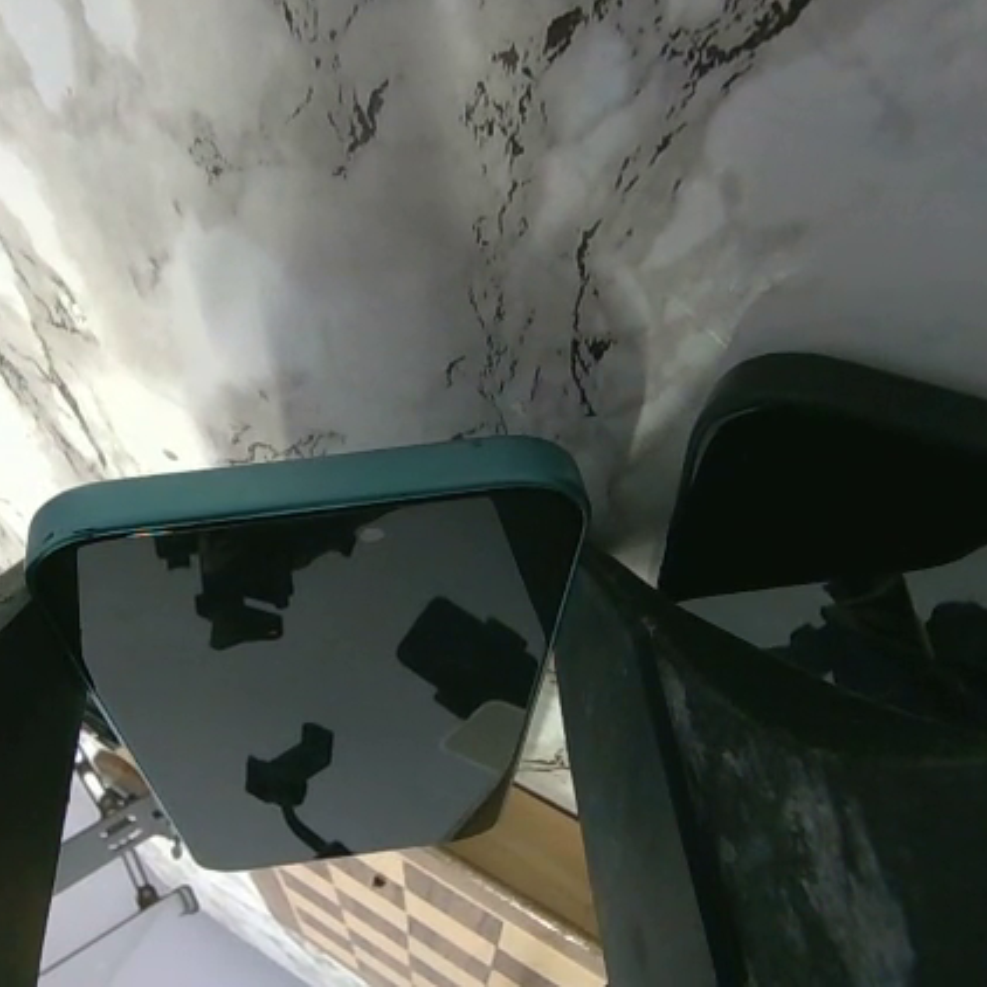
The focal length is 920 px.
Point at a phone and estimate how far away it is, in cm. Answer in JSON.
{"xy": [309, 642], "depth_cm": 13.5}
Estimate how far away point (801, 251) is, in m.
0.092
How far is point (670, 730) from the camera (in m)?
0.088
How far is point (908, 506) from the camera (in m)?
0.095
